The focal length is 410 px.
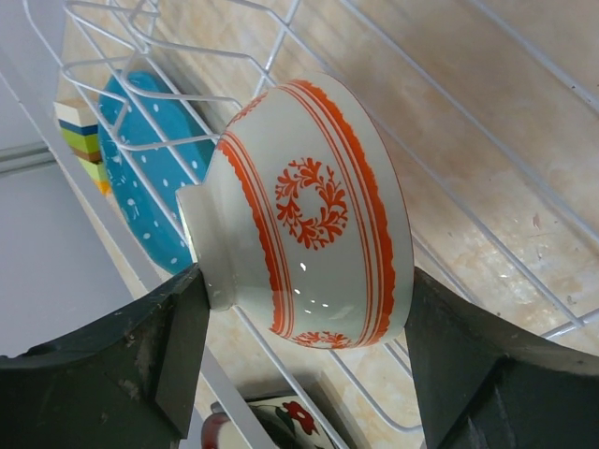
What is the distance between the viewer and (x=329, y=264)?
0.392 ft

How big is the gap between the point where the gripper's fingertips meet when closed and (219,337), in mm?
329

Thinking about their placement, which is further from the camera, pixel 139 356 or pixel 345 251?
pixel 345 251

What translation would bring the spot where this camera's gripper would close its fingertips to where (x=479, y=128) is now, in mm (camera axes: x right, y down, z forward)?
(80, -63, 32)

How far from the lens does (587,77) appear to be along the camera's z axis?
0.490 feet

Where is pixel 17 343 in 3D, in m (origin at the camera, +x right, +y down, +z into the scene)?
(-0.389, 0.164, 0.557)

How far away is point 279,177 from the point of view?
122 millimetres

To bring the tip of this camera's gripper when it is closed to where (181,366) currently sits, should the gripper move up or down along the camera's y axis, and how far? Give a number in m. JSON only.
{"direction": "down", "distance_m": 0.020}

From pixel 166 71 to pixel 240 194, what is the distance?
26.1 centimetres

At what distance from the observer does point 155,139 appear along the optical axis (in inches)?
14.62

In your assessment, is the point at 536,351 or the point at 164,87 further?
the point at 164,87

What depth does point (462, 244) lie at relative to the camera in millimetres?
208

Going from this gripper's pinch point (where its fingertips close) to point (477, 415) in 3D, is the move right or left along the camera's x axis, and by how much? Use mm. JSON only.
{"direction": "right", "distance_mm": 35}

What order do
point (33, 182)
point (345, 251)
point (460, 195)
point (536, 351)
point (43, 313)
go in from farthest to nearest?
point (33, 182)
point (43, 313)
point (460, 195)
point (345, 251)
point (536, 351)

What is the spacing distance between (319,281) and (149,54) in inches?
12.02

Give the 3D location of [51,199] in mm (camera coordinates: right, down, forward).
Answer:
(-402, -40, 657)

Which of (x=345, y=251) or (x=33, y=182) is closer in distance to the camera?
(x=345, y=251)

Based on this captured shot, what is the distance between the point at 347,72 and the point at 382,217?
0.433ft

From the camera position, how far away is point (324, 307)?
125 mm

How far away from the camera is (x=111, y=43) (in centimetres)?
38.7

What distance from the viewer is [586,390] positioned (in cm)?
5.0

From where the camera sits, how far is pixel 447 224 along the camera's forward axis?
21.0 cm

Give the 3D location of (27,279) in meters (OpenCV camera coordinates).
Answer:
(-0.400, 0.080, 0.595)

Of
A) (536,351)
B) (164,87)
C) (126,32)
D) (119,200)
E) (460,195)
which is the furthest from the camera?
(119,200)

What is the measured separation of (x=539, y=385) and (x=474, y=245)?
0.506 ft

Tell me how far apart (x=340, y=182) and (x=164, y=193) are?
31.3 centimetres
